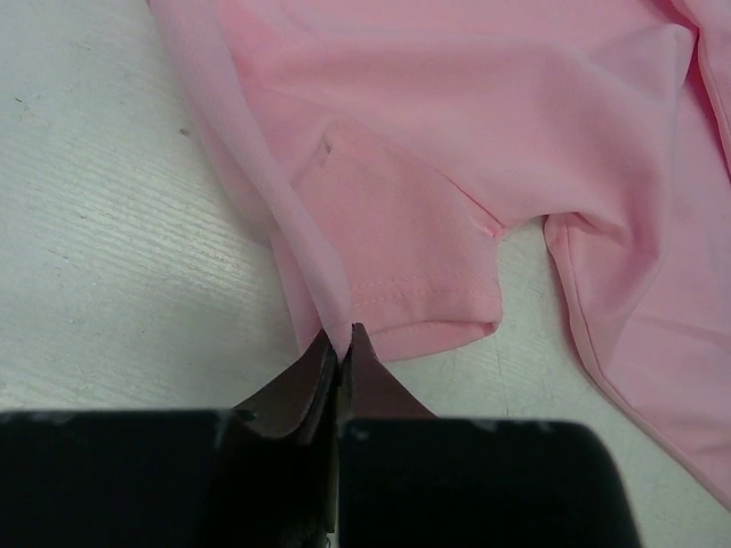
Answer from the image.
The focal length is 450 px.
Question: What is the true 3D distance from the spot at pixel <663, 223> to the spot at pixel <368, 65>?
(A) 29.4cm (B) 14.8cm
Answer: (B) 14.8cm

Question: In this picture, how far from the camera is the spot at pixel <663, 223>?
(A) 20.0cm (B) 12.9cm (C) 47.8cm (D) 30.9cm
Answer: (A) 20.0cm

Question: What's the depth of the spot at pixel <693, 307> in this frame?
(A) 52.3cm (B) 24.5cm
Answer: (B) 24.5cm

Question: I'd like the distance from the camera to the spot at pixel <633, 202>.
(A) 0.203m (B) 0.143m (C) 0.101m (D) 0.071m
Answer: (A) 0.203m

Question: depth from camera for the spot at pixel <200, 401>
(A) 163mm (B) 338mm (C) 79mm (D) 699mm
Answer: (A) 163mm

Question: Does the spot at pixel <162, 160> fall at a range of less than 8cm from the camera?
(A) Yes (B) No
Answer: (B) No

